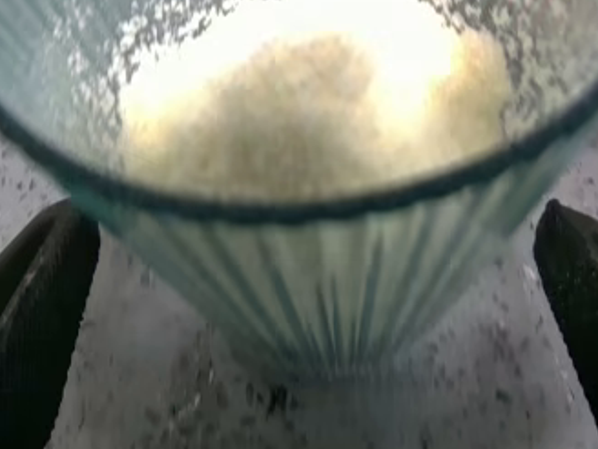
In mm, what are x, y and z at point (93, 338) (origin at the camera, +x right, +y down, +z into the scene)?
(-57, 32, 159)

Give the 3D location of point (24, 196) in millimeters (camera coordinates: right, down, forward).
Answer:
(-87, -9, 181)

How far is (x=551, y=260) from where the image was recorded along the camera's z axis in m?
0.12

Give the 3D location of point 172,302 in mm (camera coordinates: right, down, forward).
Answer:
(-35, 22, 161)

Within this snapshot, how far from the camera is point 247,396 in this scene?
0.15 meters

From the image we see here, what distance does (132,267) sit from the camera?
16.7cm

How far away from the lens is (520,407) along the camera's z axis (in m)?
0.14

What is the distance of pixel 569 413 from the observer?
14.2cm

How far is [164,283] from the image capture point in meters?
0.16

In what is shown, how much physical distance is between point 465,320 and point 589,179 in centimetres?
5.5

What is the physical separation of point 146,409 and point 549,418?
0.10 meters

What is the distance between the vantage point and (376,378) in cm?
14.8

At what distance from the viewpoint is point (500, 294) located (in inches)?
6.13

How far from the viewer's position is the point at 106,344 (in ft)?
0.52
